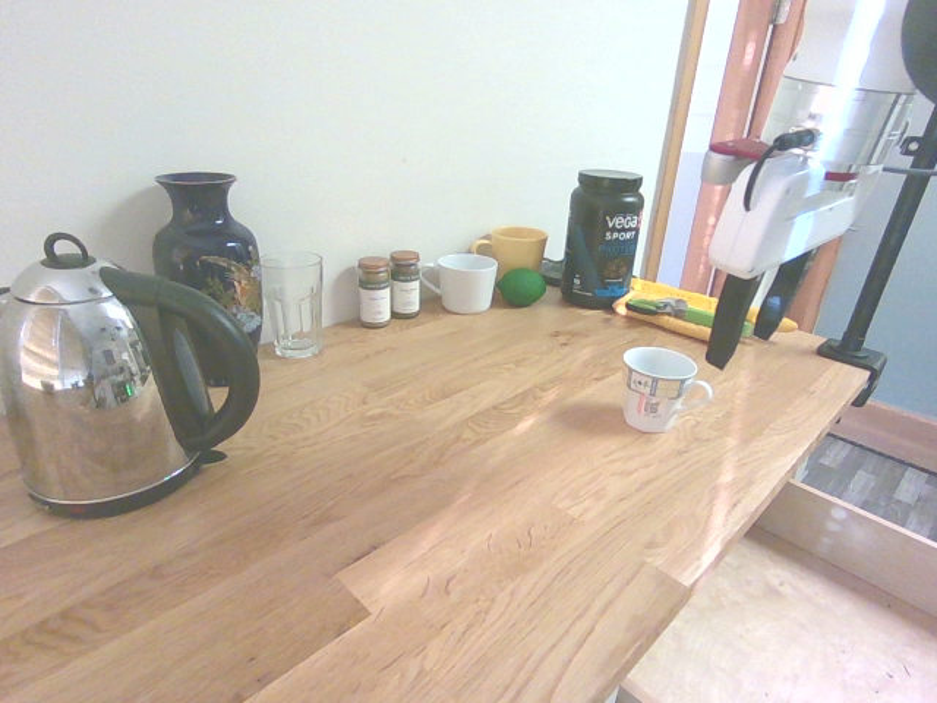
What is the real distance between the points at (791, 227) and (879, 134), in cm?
7.7
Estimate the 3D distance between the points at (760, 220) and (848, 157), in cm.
7.9
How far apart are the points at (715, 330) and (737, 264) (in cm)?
9.1
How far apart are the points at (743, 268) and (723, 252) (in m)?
0.02
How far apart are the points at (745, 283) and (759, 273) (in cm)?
1.3
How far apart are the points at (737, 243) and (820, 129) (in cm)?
9.4
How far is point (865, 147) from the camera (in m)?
0.39
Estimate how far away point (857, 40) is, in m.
0.37
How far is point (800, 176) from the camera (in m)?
0.39
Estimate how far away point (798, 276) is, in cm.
51.0
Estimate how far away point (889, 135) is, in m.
0.39
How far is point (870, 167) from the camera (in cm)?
44.4
